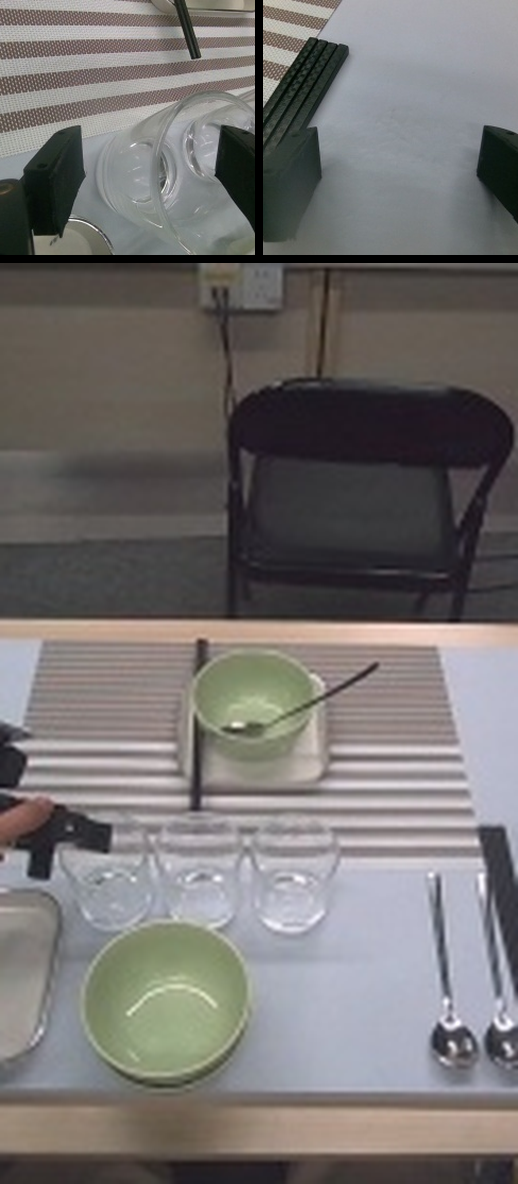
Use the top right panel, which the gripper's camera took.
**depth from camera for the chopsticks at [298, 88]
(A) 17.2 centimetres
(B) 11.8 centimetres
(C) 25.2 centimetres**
B

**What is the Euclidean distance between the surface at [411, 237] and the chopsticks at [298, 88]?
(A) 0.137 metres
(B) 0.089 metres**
B

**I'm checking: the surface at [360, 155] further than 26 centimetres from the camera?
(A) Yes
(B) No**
B

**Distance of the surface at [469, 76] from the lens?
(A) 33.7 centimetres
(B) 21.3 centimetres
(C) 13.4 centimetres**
C

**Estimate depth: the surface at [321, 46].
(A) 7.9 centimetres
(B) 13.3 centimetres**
B

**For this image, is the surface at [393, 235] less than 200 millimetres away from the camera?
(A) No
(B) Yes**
B

